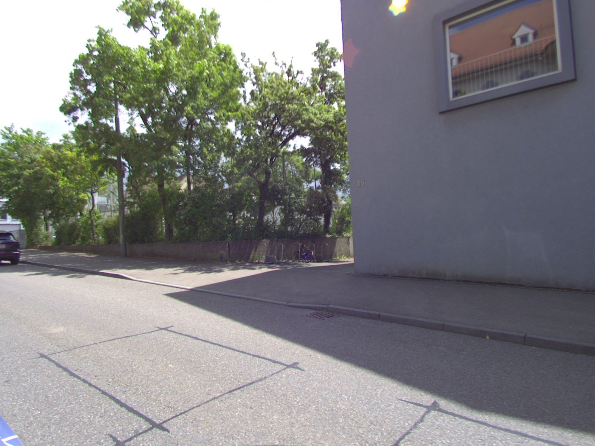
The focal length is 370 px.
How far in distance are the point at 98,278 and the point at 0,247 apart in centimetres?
890

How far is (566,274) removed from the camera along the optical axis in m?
7.89

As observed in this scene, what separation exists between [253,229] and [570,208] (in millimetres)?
10924

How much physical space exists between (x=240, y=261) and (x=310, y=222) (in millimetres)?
5472

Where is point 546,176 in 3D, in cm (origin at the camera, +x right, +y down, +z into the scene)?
(518, -94, 810)

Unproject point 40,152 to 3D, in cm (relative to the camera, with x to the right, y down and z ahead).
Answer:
(-2084, -555, 2878)

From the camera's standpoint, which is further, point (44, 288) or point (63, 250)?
point (63, 250)

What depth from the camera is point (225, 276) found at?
10617mm

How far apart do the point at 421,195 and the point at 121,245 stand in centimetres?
1521

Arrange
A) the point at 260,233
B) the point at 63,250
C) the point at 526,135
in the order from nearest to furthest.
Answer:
the point at 526,135 < the point at 260,233 < the point at 63,250

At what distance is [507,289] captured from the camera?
768 cm

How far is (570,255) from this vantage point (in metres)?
7.87

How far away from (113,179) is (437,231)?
19.5 metres

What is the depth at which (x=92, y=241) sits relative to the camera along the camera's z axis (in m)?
23.5

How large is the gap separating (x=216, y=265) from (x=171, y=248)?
14.7 ft

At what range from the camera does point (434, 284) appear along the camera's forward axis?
8390mm

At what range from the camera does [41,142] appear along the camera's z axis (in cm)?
3133

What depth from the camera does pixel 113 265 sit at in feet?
46.8

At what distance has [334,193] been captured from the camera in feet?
58.7

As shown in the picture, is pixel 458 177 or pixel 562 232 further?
pixel 458 177

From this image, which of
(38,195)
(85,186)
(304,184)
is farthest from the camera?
(38,195)

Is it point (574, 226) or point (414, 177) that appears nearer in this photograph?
point (574, 226)

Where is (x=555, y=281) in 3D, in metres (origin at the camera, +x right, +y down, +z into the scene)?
(5.27, 1.17, 7.98)
